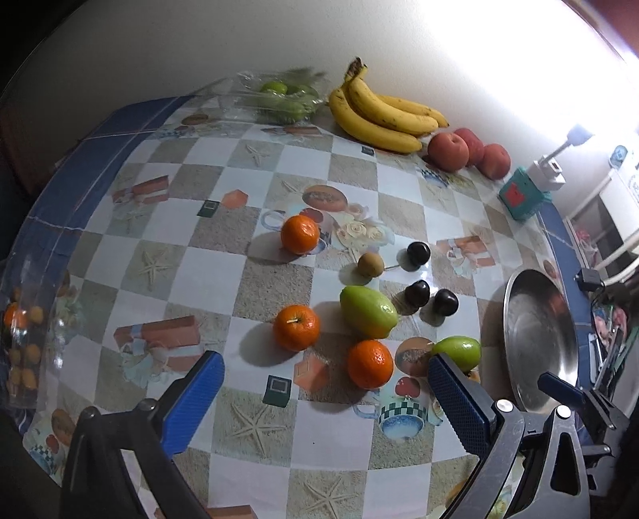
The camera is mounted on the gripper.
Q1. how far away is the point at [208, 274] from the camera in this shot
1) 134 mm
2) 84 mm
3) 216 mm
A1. 3) 216 mm

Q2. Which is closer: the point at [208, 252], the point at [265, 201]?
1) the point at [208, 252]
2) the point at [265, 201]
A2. 1) the point at [208, 252]

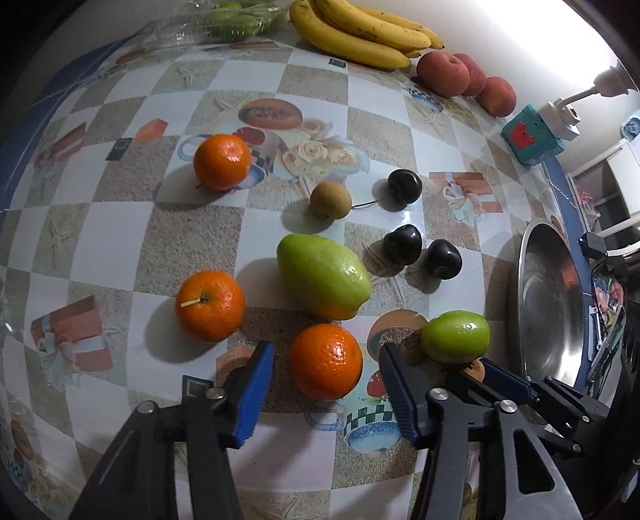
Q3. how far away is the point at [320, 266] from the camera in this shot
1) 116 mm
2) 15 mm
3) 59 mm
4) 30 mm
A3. 1) 116 mm

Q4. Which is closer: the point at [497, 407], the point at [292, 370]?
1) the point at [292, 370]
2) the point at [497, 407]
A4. 2) the point at [497, 407]

